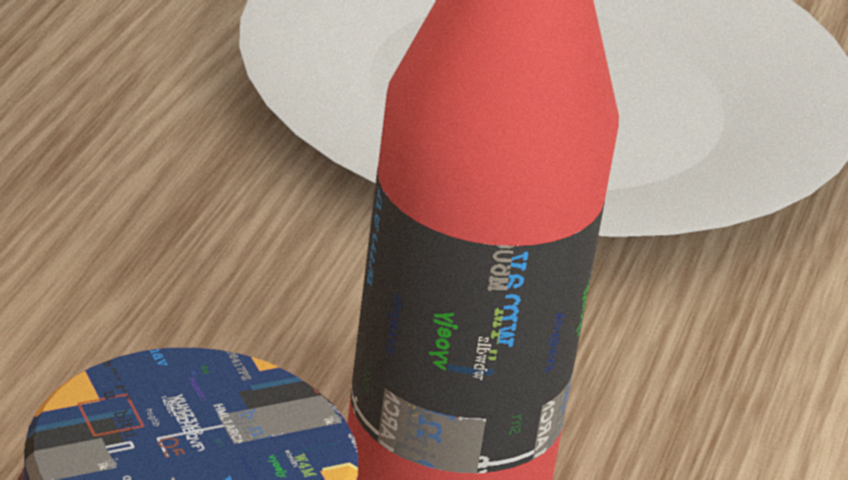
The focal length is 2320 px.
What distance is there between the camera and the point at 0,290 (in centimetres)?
73.4

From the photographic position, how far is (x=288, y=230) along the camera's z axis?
30.67 inches

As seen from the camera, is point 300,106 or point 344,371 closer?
point 344,371

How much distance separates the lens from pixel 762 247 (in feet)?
2.633

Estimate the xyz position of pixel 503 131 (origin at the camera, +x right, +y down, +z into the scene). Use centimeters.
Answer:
(1.9, -2.6, 56.6)

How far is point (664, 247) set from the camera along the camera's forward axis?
796 millimetres

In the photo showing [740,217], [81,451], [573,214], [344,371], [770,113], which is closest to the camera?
[81,451]

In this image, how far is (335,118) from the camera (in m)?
0.817

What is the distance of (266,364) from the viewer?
53.0 centimetres

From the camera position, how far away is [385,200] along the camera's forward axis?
59.6 centimetres

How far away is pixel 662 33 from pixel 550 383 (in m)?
0.320

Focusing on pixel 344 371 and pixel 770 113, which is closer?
pixel 344 371

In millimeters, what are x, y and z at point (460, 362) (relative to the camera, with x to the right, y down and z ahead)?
(9, 32, 603)

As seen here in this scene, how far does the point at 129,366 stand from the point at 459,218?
0.099 metres

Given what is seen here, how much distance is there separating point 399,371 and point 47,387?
13.6cm

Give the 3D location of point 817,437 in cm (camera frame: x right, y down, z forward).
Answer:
(12.2, 6.1, 71.9)

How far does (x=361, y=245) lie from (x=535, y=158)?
214 mm

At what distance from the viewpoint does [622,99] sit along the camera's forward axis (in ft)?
2.842

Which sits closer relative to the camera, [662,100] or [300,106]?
[300,106]

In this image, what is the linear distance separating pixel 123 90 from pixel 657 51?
0.209m

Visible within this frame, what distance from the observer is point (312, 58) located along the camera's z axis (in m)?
0.851

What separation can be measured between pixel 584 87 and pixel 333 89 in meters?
0.277

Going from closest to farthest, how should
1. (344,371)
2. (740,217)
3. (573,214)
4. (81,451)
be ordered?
(81,451), (573,214), (344,371), (740,217)
